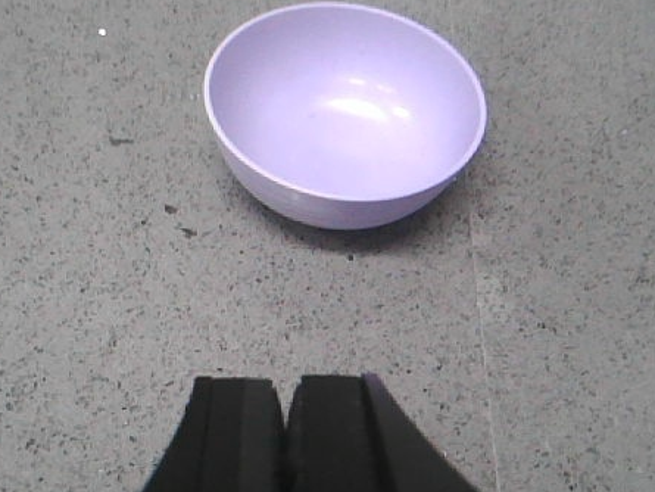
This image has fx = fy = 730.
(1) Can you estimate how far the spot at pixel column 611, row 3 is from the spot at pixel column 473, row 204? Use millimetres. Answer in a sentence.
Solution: A string stretched from the spot at pixel column 473, row 204 to the spot at pixel column 611, row 3 would measure 228 millimetres.
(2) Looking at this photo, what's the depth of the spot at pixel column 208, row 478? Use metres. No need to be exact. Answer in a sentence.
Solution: In camera coordinates, the spot at pixel column 208, row 478 has a depth of 0.09 metres.
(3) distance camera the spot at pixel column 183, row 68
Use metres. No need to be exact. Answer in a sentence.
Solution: In this image, the depth of the spot at pixel column 183, row 68 is roughly 0.43 metres.
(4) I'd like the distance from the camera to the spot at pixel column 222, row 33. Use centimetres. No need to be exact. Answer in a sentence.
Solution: Relative to the camera, the spot at pixel column 222, row 33 sits at a depth of 45 centimetres.
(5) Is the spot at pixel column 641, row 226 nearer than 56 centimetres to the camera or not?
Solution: yep
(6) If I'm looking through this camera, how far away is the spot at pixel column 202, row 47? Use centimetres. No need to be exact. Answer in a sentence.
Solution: The camera is separated from the spot at pixel column 202, row 47 by 44 centimetres.
